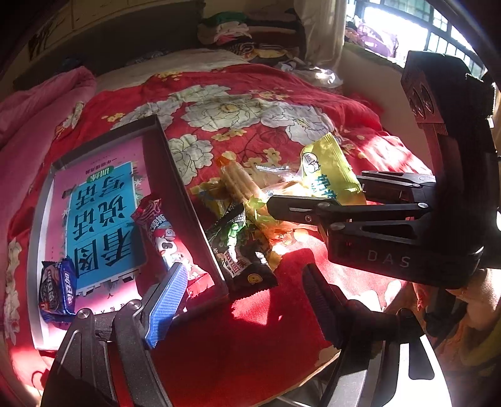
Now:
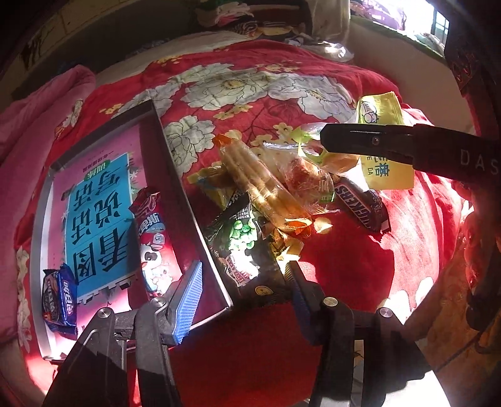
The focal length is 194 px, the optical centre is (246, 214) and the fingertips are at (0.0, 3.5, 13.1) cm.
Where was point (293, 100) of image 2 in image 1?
[282, 127]
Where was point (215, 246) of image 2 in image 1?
[214, 245]
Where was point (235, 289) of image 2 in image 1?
[229, 279]
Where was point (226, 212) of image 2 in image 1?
[224, 218]
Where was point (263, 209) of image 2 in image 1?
[254, 219]
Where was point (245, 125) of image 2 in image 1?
[240, 147]
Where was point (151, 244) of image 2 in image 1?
[165, 237]
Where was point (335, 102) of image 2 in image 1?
[319, 131]
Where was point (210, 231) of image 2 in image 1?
[209, 234]
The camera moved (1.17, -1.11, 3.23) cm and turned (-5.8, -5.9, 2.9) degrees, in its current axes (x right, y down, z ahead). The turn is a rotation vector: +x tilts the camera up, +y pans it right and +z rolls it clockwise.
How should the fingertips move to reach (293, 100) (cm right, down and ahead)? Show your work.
In image 1: (282, 127)
Lens distortion: too large to triangulate
Estimated depth ≈ 21.8 cm
Right of the camera ≈ 6.2 cm
Down from the camera ≈ -15.1 cm
Offset = (right, down, depth) - fingertips = (6.2, -15.1, 21.8) - (0.0, 3.5, 13.1) = (6.2, -18.6, 8.7) cm
Would the fingertips close on that exact spot? no
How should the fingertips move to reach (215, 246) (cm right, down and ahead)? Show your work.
In image 1: (214, 245)
Lens distortion: small
With the camera's turn undone = (214, 245) rotated by (5.8, 5.9, -2.9) degrees = (236, 226)
Shift in x = 236 - 215 = 21 px
Pixels from centre = 236 - 246 = -10 px
Depth = (focal length · move right - pixels from centre · move ahead) / shift = (194 · 1.17 - (-10) · 3.23) / 21 = (226.98 - (-32.3)) / 21 = 259.28 / 21 = 12.3 cm
Right of the camera = (x - centre x) · depth / focal length = (215 - 246) · 12.3 / 194 = -2.0 cm
Down from the camera = (y - centre y) · depth / focal length = (246 - 214) · 12.3 / 194 = 2.0 cm
Offset = (right, down, depth) - fingertips = (-2.0, 2.0, 12.3) - (0.0, 3.5, 13.1) = (-2.0, -1.5, -0.8) cm
Would the fingertips close on that exact spot? maybe
